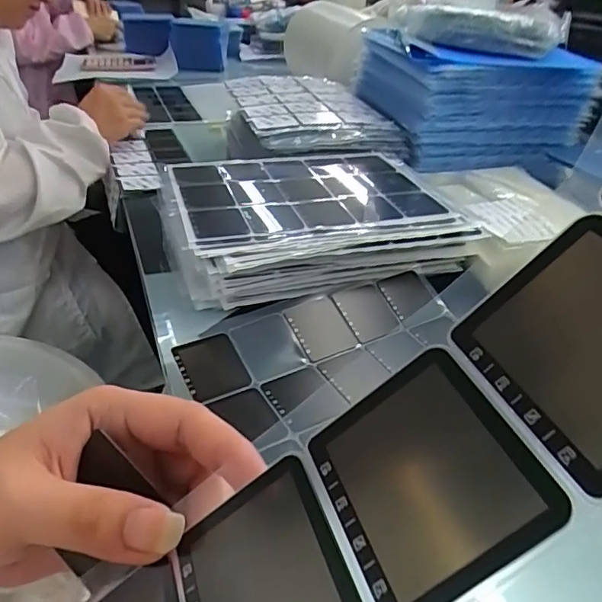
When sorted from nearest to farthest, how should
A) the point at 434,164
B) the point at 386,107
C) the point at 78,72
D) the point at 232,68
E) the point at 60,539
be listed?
the point at 60,539
the point at 434,164
the point at 386,107
the point at 78,72
the point at 232,68

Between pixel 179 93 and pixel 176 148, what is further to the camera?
pixel 179 93

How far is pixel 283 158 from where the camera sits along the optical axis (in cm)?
63.6

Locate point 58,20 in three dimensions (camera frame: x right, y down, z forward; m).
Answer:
(-0.702, -0.812, 1.488)

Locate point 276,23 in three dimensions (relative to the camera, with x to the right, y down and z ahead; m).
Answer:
(-0.070, -0.809, 1.499)

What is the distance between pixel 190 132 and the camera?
0.930m

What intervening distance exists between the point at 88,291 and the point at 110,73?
591 mm

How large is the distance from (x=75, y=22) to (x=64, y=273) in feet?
3.612

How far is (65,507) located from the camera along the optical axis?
0.164m

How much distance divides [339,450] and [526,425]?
51 mm

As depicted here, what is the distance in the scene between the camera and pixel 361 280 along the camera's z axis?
514 millimetres

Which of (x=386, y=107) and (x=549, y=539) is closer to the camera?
(x=549, y=539)

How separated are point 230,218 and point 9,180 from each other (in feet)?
1.140

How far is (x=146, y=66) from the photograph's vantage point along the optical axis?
1281 millimetres

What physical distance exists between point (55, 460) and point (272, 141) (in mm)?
525

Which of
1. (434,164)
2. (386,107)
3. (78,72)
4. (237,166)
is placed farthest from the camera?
(78,72)

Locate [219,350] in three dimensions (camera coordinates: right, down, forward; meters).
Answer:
(-0.070, 0.043, 0.446)

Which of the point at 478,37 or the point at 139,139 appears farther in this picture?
the point at 139,139

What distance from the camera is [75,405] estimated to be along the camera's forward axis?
195 millimetres

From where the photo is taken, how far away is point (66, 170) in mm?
726

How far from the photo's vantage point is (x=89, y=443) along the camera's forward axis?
0.187 m

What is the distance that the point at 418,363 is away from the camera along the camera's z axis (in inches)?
5.82

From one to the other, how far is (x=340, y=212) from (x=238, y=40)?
1135 mm
